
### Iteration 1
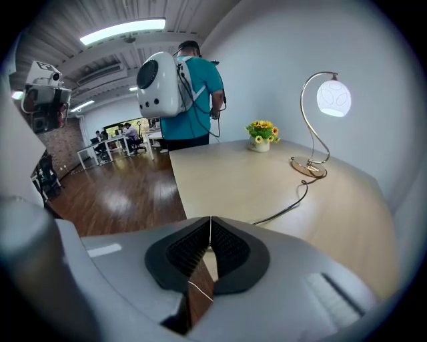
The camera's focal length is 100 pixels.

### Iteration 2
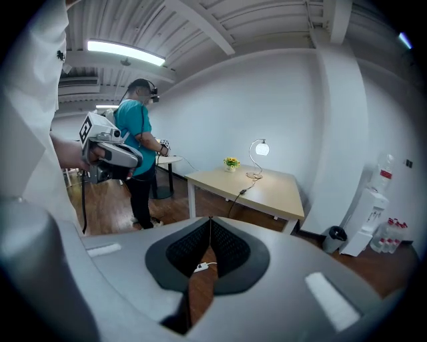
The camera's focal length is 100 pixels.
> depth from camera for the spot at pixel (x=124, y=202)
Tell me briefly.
1.412 m from the camera.
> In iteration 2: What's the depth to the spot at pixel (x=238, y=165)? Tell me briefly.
About 1.082 m.
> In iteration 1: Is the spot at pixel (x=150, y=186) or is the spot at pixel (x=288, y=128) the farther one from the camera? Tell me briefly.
The spot at pixel (x=150, y=186) is farther.
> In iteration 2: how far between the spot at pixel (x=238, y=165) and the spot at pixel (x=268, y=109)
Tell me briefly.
~0.931 m
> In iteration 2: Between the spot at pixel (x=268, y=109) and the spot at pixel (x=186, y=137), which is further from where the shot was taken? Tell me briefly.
Farther: the spot at pixel (x=186, y=137)
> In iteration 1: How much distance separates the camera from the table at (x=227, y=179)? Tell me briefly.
Roughly 0.303 m.
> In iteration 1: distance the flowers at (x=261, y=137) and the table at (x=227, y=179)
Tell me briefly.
Best guess: 0.293 m.
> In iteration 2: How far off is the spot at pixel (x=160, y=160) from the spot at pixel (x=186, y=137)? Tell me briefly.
The distance is about 0.948 m.
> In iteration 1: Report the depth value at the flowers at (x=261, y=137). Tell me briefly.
About 0.439 m.
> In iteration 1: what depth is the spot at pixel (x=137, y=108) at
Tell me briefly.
The spot at pixel (x=137, y=108) sits about 3.359 m away.
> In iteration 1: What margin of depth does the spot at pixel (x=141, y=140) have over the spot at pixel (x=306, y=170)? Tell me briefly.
It's 2.560 m deeper.
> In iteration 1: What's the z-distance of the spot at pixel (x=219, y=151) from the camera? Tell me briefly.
0.543 m from the camera.
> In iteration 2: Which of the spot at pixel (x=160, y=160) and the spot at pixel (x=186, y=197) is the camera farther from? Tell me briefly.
The spot at pixel (x=186, y=197) is deeper.
